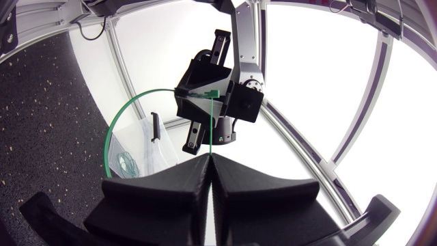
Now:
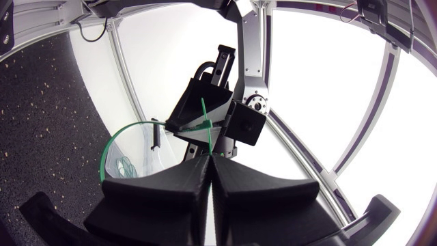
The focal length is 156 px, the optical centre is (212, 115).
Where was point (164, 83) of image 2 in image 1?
[162, 79]
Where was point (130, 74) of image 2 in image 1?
[128, 71]
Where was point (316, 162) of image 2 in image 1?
[314, 153]
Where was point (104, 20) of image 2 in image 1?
[102, 19]
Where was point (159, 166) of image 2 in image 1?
[159, 157]
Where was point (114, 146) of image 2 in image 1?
[115, 142]
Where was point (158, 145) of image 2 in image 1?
[158, 138]
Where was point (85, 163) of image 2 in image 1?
[87, 158]
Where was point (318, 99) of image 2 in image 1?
[314, 90]
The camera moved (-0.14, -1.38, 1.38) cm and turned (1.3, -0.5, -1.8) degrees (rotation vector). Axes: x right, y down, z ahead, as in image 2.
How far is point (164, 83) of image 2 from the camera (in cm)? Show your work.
Same point in image 1: (162, 79)
Lens distortion: small
Without the rotation = (162, 79) rotated by (-1.3, 0.5, 1.8) degrees = (165, 81)
Parallax in y = 81 - 83 = -2 px, too small to triangulate
Depth by eye ≈ 79.1 cm
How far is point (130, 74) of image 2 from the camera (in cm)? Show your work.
Same point in image 1: (128, 71)
Lens distortion: too large to triangulate
Depth by eye ≈ 69.6 cm
